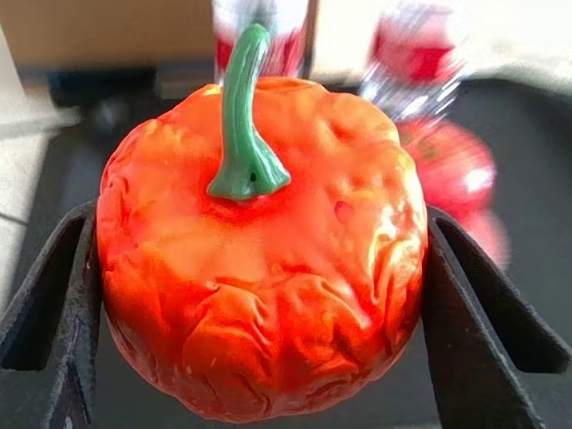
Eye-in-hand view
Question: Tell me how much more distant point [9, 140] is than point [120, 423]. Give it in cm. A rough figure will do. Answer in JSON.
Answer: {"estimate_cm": 18}

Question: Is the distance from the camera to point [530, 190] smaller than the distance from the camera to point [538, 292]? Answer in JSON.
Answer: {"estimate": false}

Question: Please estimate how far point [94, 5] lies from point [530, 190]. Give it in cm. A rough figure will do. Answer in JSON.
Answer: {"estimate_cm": 39}

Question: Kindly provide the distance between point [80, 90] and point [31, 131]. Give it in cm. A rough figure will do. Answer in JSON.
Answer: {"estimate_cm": 6}

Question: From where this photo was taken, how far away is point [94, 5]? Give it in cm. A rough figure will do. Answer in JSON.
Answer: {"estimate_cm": 44}

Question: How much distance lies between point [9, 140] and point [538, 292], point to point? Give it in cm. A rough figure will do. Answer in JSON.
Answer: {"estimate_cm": 44}

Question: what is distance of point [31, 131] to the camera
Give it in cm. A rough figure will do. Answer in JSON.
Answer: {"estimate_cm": 45}

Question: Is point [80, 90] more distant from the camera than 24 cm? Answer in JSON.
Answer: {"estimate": true}

